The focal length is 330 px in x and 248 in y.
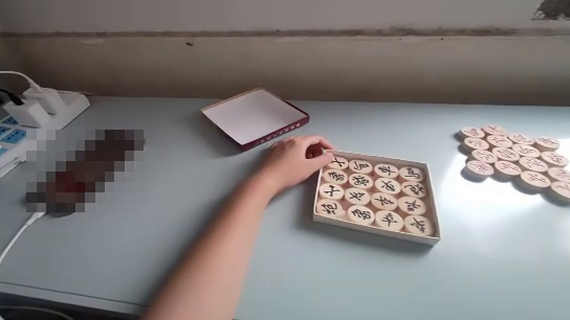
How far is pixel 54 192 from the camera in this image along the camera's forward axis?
418mm

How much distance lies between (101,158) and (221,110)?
19.9cm

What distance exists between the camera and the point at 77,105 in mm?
507

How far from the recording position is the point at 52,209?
427 mm

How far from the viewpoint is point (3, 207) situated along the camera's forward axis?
386 millimetres

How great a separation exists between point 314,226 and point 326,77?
345 mm

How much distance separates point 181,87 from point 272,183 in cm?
35.8

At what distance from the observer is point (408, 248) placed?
39.3cm

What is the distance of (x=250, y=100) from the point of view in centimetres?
51.9

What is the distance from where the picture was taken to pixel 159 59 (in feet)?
1.777

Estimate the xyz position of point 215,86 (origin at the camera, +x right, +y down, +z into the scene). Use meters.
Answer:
(-0.130, -0.184, 0.597)

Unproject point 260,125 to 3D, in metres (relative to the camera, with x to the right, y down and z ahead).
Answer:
(-0.036, -0.065, 0.475)

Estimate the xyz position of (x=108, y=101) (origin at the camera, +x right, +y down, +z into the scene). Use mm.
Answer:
(-317, -133, 533)

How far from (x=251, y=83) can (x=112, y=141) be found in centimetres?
29.0

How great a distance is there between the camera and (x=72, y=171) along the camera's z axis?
0.425 meters

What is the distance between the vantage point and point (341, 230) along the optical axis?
39.3 centimetres
